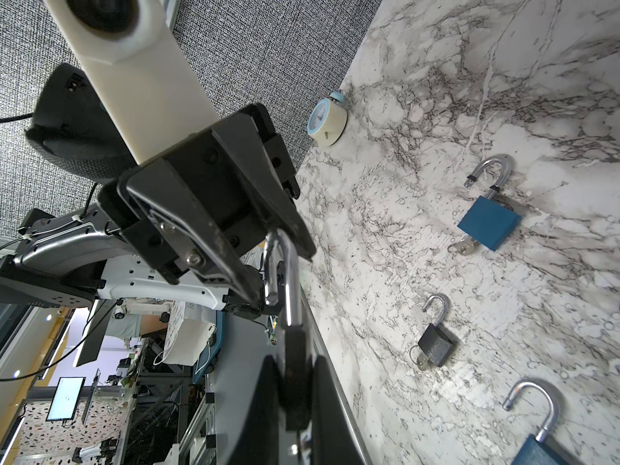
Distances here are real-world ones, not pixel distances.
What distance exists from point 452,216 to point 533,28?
0.213 m

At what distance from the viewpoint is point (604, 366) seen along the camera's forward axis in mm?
200

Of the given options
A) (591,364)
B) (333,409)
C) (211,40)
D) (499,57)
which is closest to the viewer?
(333,409)

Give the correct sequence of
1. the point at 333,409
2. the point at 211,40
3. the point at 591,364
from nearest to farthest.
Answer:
the point at 333,409 → the point at 591,364 → the point at 211,40

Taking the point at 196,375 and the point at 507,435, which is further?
the point at 196,375

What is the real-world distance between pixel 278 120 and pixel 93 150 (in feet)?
1.874

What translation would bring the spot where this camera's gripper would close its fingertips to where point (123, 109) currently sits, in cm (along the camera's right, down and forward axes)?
(-8.1, -10.0, 1.9)

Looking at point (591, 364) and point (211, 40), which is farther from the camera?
point (211, 40)

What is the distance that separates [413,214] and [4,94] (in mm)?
795

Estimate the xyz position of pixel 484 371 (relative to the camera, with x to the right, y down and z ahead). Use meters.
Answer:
(0.166, 0.124, 0.258)

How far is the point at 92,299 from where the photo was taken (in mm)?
376

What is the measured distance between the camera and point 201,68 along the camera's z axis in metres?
0.574

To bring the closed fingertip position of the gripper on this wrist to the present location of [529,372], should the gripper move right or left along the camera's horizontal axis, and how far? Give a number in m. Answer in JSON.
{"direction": "right", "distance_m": 0.192}

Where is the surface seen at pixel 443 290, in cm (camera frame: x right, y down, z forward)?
(15.3, 6.2, 30.8)

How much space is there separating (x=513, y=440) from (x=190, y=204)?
308 mm

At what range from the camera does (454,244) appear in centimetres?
30.4

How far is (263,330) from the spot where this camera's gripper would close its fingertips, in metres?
0.583

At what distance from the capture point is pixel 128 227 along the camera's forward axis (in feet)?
0.429

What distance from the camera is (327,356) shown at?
438mm

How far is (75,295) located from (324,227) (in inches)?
16.21

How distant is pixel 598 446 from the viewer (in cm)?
19.5

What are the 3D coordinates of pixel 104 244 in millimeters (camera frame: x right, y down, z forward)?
(-240, 13, 295)

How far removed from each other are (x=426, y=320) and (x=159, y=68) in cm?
33.4

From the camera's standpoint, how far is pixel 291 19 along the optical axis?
0.587 m

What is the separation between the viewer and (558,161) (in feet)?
0.814

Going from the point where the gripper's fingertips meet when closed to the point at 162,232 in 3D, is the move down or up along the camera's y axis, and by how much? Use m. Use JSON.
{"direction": "up", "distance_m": 0.047}
